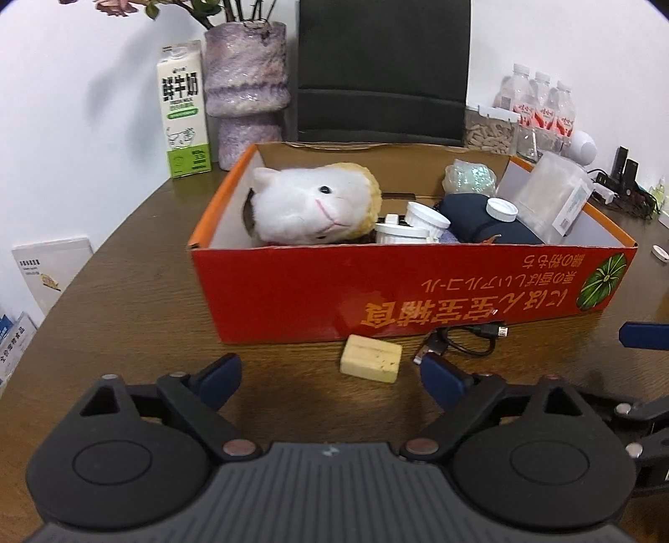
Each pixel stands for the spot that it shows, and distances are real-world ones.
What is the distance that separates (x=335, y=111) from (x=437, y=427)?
1.451ft

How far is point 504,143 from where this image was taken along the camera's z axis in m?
0.435

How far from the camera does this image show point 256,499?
0.142ft

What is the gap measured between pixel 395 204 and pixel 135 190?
561 millimetres

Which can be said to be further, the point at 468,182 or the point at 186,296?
the point at 468,182

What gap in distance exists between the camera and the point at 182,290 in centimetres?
22.9

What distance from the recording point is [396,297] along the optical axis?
0.544ft

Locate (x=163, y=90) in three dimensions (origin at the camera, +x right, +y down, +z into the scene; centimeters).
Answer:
(-26.3, -29.6, 37.0)

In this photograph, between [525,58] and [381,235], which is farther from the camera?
[525,58]

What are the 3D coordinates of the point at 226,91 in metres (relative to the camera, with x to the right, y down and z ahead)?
(-0.150, -0.269, 0.368)

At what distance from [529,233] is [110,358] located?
1.145 ft

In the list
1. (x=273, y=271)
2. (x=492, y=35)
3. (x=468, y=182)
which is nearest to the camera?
(x=273, y=271)

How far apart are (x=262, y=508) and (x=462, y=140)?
1.700ft

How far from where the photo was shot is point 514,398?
0.260ft

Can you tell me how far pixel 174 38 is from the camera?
0.390 m

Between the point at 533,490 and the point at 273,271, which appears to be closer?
the point at 533,490

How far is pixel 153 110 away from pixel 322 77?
1.152ft

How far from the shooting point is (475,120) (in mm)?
415

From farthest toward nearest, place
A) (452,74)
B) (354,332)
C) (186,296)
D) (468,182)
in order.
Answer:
(452,74), (468,182), (186,296), (354,332)

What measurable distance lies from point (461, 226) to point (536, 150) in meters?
0.353

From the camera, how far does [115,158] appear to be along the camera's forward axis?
1.705 feet

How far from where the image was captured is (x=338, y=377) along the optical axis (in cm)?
16.8

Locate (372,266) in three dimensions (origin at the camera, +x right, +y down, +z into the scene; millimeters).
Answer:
(20, -7, 151)
